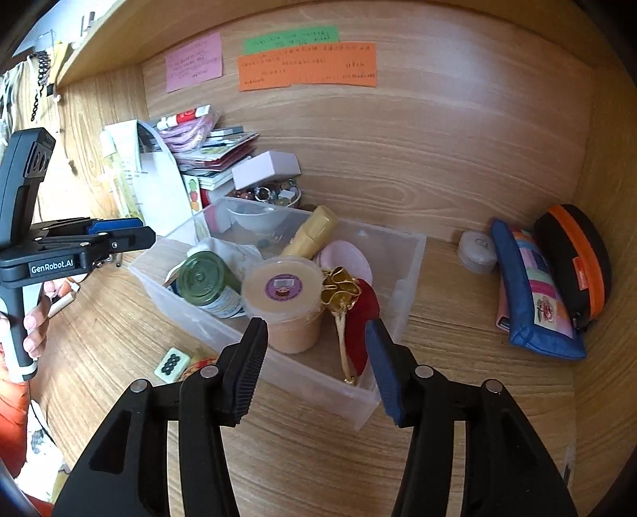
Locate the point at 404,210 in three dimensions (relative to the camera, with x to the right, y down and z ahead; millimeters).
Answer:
(130, -80, 336)

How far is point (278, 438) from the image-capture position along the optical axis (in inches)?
6.03

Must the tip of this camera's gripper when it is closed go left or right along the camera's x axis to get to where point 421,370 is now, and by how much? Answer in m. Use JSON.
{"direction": "right", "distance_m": 0.035}

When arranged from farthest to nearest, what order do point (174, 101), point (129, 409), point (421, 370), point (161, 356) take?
point (174, 101), point (161, 356), point (421, 370), point (129, 409)

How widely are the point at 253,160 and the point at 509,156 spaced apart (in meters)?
0.343

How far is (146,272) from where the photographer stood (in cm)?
22.1

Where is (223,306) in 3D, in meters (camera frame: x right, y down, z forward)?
(-0.067, 0.030, 0.172)

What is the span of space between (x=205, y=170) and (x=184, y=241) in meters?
0.119

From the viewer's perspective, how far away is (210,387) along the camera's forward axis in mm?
67

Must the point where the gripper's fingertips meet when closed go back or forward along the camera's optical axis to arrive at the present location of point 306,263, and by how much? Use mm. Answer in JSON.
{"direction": "forward", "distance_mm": 74}

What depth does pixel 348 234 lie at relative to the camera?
0.817 feet

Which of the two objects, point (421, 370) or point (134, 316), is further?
point (134, 316)

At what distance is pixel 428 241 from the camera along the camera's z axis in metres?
0.340

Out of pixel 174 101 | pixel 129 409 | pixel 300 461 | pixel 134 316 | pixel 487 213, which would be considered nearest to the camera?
pixel 129 409

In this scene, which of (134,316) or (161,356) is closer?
(161,356)

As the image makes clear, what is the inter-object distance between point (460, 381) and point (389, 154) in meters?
0.282

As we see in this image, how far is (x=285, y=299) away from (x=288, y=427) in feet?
0.338

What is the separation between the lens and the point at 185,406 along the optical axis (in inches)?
2.22

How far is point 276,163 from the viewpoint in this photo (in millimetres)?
300

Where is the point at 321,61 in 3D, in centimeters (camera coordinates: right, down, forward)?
(0.8, -26.6, 24.0)

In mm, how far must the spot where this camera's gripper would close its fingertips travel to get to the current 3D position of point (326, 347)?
97

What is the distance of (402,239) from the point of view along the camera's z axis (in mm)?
223

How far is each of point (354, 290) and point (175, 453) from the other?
0.651 feet

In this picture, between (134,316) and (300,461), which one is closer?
(300,461)

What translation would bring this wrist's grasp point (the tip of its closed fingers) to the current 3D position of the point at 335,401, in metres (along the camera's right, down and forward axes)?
(0.012, 0.049, 0.007)

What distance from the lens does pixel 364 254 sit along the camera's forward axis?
0.256 meters

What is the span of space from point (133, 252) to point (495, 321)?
54.8cm
